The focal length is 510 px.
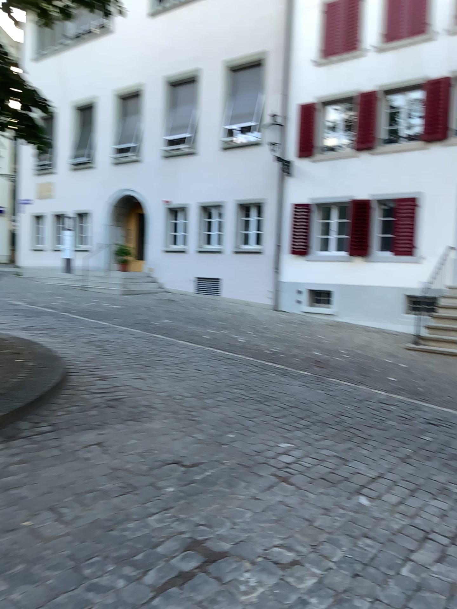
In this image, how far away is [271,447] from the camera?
3953 millimetres

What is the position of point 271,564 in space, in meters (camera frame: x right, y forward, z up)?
(0.20, 2.33, -1.22)

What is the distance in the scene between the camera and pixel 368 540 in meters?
2.65

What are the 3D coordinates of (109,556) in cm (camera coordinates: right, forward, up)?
(-52, 224, -114)

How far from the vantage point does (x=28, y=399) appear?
13.5ft

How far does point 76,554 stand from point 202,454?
1460 mm

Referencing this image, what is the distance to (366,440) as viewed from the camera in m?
4.43

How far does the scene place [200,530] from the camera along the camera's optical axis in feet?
8.41

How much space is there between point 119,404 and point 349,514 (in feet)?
7.53

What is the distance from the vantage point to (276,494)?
3.09 m

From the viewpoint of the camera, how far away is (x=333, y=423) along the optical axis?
190 inches

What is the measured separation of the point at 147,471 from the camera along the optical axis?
3201mm

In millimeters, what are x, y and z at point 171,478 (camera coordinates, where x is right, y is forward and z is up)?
(-348, 3146, -1116)

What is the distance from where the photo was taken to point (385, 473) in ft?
12.0

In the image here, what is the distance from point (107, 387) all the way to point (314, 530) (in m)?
2.79
